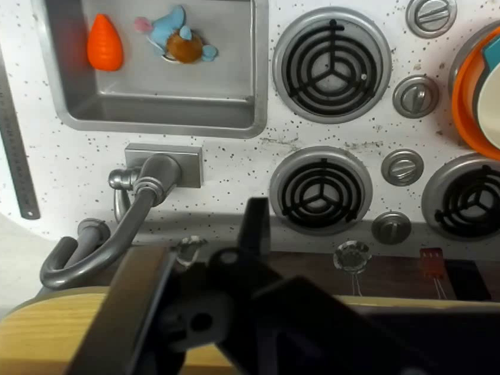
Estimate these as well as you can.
Q1. If you convert top-origin pixel y to y-up coordinates using y' = height - y, which has the larger y', the orange carrot-shaped toy or the silver faucet? Format: JSON
A1. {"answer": "the orange carrot-shaped toy"}

Q2. Would panning the wrist camera slightly left bring the orange carrot-shaped toy nearer the image centre? Format: JSON
A2. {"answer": "yes"}

Q3. Would someone be mistaken to describe the orange carrot-shaped toy as smaller than the grey sink at <261, 55>? Format: JSON
A3. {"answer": "no"}

Q4. With a single light equally far from each, which of the orange carrot-shaped toy or the grey sink at <261, 55> would shade a tinier patch of the surface behind it? Format: JSON
A4. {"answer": "the orange carrot-shaped toy"}

Q5. Would the orange carrot-shaped toy have to move rightward in the picture to reach its centre? Format: JSON
A5. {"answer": "yes"}

